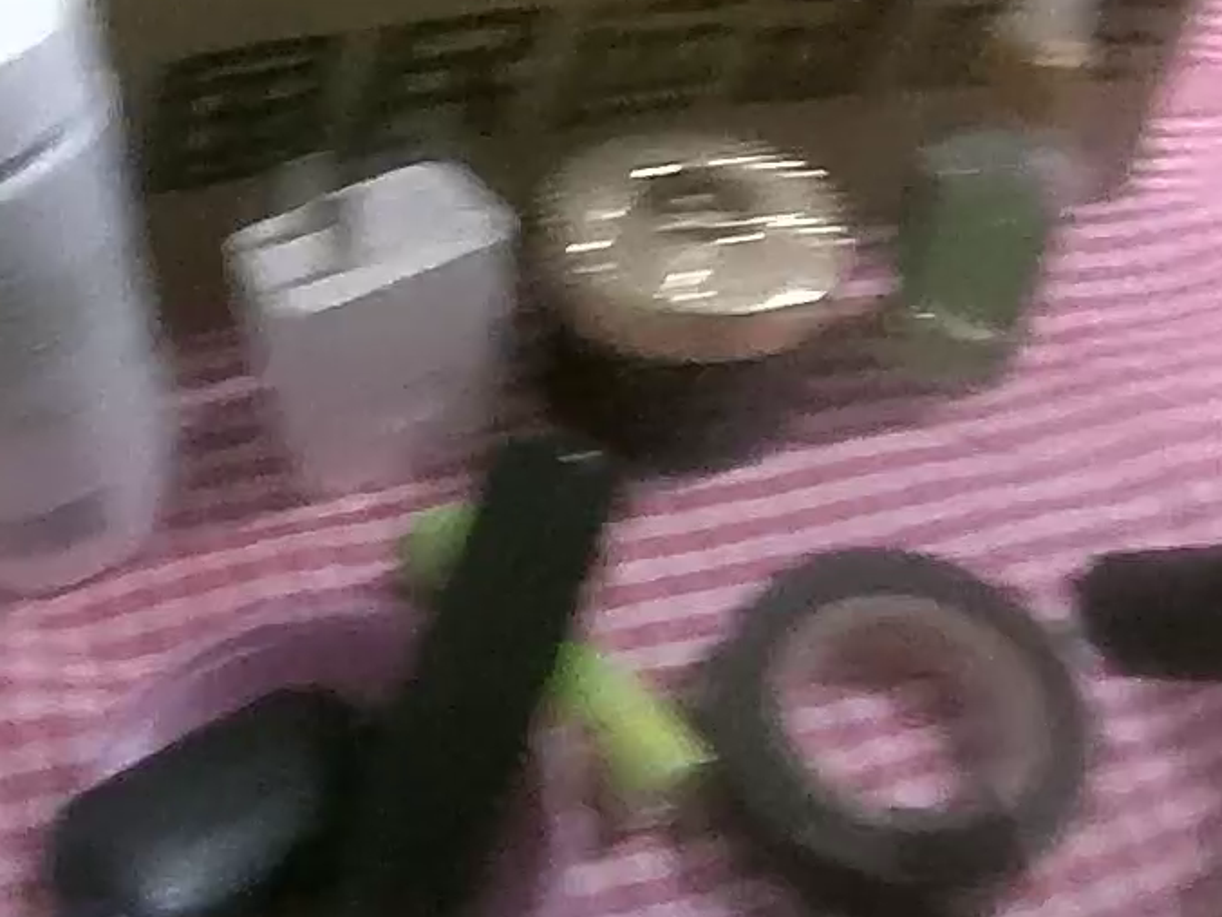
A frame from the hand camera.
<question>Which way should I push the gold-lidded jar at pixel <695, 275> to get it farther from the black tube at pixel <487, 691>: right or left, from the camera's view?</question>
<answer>right</answer>
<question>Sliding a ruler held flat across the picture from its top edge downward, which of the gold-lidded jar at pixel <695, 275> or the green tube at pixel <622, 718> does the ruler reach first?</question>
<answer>the gold-lidded jar</answer>
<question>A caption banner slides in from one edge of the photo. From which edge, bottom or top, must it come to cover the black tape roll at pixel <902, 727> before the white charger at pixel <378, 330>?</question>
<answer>bottom</answer>
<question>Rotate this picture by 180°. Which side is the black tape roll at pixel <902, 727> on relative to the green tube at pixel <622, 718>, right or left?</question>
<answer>left</answer>
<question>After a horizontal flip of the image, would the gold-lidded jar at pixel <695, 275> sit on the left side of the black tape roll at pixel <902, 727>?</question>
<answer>no</answer>
